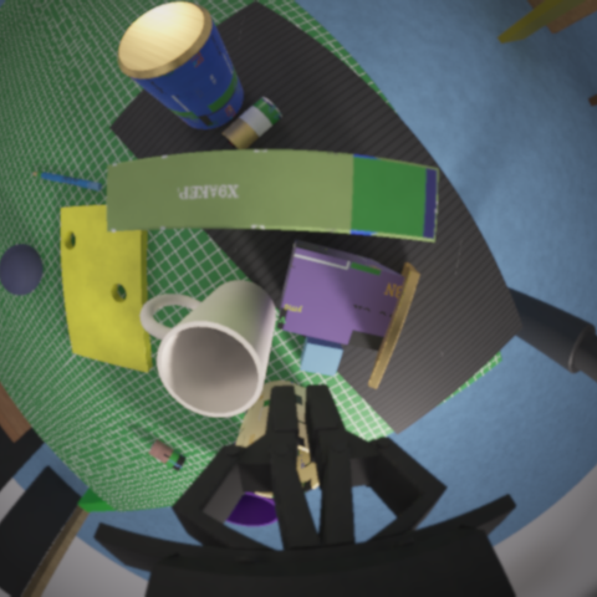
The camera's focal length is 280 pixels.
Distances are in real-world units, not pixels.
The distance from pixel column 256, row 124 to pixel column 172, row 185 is 17.0 centimeters.
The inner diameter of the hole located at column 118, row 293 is 2.2 centimeters.
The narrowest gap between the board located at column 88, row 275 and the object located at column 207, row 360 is 4.9 centimeters.
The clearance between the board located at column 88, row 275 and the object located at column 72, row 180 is 1.7 centimeters.
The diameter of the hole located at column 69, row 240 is 2.3 centimeters.
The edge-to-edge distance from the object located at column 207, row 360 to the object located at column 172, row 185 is 5.4 centimeters.
